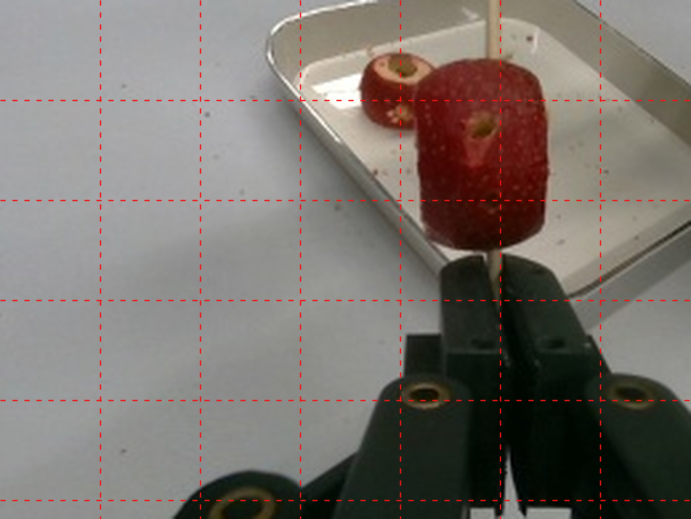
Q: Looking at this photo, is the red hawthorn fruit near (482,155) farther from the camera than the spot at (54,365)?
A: no
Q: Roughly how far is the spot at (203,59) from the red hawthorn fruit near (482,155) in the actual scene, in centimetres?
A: 18
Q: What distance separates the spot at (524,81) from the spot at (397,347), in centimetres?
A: 9
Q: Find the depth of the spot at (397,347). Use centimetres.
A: 16
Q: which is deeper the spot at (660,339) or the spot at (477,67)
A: spot at (660,339)
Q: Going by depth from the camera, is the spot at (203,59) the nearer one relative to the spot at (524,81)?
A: no
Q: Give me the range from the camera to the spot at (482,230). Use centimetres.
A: 8
